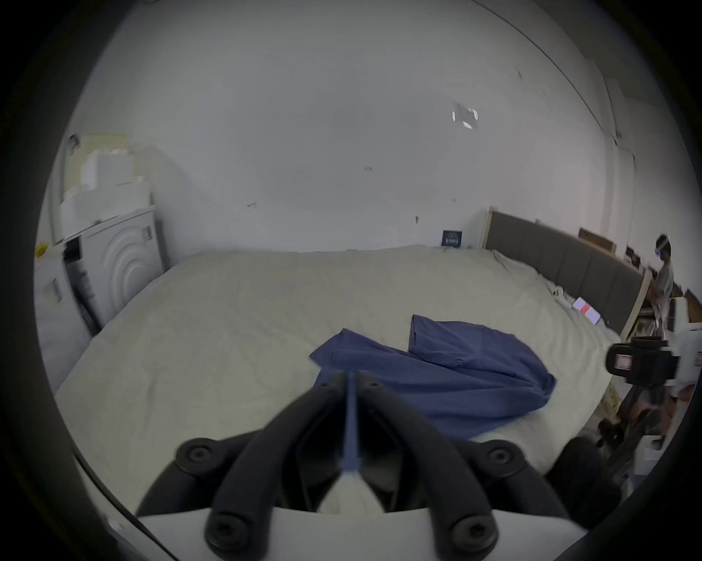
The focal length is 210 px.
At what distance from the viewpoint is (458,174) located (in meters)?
1.154

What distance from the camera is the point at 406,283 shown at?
764 millimetres

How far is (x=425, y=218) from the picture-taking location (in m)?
1.246

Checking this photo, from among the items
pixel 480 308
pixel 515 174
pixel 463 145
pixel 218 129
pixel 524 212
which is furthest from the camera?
pixel 524 212

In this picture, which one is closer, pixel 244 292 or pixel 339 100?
pixel 244 292

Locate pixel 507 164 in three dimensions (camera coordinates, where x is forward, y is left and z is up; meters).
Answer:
(1.168, -1.244, 0.934)

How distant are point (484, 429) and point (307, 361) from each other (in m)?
0.379

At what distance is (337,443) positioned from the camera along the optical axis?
76mm

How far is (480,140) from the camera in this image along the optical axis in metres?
1.063

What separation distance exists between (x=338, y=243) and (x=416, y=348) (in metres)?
0.874

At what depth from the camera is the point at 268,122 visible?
829 mm

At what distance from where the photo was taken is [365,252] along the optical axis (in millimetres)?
1099

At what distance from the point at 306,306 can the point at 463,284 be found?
0.623 metres

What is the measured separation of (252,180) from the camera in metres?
0.952

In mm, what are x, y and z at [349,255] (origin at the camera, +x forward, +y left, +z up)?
(1050, 9, 133)

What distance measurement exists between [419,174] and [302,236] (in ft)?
2.627

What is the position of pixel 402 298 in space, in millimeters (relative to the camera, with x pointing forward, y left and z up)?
(669, -167, -56)

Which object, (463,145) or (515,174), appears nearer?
(463,145)

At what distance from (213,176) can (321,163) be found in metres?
0.608

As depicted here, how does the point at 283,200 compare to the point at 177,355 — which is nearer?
the point at 177,355

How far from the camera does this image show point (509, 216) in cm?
106.4

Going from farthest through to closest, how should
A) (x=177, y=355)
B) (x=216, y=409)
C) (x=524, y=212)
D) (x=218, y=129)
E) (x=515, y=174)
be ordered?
(x=524, y=212) > (x=515, y=174) > (x=218, y=129) > (x=177, y=355) > (x=216, y=409)

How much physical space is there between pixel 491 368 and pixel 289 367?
1.477 ft
